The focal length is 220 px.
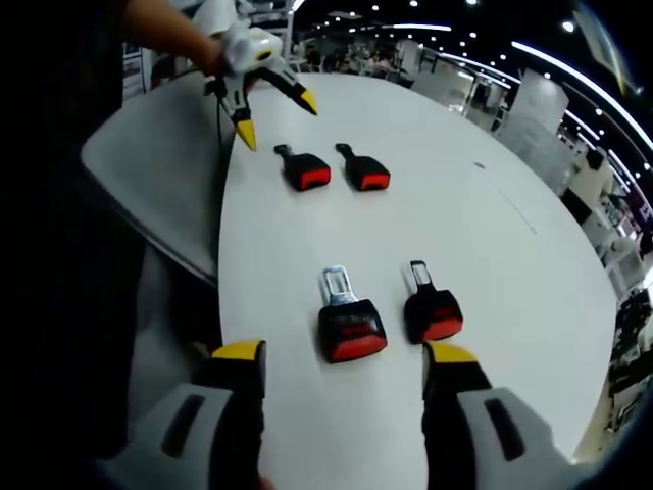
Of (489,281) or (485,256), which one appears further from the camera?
(485,256)

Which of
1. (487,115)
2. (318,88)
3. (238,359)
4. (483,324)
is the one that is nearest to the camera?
(238,359)

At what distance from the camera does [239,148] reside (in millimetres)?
369

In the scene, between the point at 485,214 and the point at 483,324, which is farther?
the point at 485,214

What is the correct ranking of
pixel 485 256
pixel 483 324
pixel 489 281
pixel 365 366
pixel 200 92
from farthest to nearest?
pixel 200 92, pixel 485 256, pixel 489 281, pixel 483 324, pixel 365 366

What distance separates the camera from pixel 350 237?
25.4cm

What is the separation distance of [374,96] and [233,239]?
970mm

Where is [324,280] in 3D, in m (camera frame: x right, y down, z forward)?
(-0.010, 0.031, 0.215)

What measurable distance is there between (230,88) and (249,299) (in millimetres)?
289

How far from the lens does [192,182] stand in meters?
0.248

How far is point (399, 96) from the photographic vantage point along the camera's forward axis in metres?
0.932

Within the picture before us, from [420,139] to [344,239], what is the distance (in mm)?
447

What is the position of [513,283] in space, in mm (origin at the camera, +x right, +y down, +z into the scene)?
(268, 51, 237)

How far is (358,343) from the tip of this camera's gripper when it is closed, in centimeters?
3.5

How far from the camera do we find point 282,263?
0.221 meters

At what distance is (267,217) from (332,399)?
8.42 inches

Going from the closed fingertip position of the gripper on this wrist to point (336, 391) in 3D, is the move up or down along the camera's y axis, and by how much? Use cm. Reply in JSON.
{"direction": "down", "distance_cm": 5.6}

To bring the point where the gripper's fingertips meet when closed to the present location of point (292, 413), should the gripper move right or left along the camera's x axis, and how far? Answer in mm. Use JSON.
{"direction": "left", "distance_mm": 38}

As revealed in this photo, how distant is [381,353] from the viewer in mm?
174

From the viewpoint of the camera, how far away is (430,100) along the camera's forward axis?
108.5cm

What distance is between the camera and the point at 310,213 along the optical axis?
0.271 m

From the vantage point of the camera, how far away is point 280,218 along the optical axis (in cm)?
26.0

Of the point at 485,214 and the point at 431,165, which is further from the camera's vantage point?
the point at 431,165

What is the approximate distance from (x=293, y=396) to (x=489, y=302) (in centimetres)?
24.5

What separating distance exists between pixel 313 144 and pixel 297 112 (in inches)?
9.26

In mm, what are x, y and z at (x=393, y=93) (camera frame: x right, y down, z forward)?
(340, -902, 974)

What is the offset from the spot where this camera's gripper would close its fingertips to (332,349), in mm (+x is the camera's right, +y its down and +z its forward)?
(-6, 15, 28)
